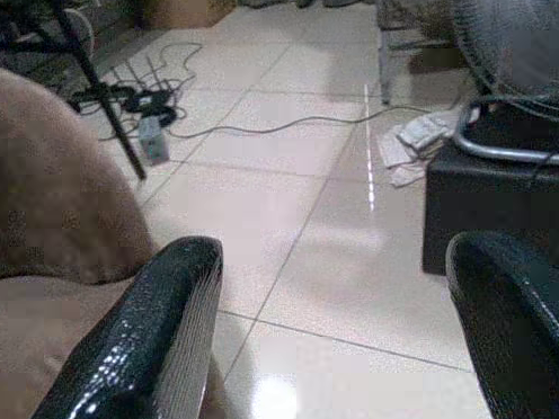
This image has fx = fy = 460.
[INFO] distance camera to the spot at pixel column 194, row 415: 3 inches
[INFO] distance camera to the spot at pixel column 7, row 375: 24 inches
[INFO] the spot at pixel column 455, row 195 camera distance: 35 inches
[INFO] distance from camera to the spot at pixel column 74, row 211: 25 inches
